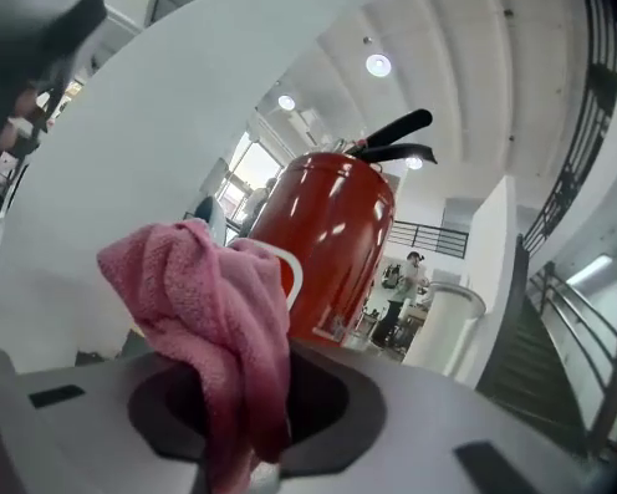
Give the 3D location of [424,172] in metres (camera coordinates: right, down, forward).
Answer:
(3.968, -2.440, 5.814)

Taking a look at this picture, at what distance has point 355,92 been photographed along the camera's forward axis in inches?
171.60

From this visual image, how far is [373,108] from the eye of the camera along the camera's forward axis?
15.254 ft

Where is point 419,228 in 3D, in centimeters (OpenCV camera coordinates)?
(330.1, -53.5, 535.2)

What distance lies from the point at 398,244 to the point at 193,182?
586.4 centimetres

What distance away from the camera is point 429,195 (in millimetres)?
5562

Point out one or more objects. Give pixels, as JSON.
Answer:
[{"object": "cloth", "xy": [208, 310]}]

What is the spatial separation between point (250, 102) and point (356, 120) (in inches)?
244.80

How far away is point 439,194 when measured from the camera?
5.391m

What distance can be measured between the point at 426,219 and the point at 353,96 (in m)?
4.064

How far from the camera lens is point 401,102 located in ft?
13.692

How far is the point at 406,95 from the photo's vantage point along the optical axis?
12.896 feet

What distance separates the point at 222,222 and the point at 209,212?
2.67 inches

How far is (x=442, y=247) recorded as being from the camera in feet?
15.764

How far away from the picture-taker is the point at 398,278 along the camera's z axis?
108.84 inches
